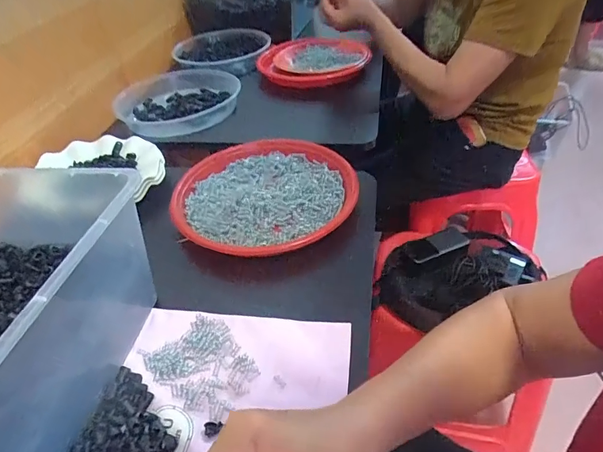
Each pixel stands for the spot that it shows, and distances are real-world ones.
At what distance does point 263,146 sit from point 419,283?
386 mm

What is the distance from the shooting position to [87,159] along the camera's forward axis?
25.37 inches

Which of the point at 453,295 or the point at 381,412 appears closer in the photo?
the point at 381,412

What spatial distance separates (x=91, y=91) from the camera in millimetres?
753

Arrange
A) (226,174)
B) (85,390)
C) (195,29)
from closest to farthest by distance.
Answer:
(85,390), (226,174), (195,29)

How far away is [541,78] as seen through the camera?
828mm

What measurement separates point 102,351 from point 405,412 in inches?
10.70

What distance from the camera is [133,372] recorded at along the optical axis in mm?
374

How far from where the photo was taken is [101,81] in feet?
2.471

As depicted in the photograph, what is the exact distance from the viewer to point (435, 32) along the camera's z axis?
903 mm

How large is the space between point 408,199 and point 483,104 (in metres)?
0.305

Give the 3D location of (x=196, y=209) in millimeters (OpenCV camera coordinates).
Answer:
(-136, -22, 537)

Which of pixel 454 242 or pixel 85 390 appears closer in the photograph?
pixel 85 390

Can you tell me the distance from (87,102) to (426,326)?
73.7cm

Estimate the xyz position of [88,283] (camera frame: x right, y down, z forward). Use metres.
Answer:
(-0.182, 0.049, 0.355)

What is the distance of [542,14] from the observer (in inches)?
28.55

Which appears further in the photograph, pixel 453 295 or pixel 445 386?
pixel 453 295

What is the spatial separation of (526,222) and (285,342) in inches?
38.89

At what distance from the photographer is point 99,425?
33.7 cm

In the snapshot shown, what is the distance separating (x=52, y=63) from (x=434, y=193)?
2.726 feet

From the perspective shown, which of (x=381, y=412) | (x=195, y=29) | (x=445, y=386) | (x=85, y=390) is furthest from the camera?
(x=195, y=29)

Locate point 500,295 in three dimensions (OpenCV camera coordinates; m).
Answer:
(0.184, 0.064, 0.385)

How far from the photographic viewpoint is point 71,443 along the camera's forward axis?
0.322 metres
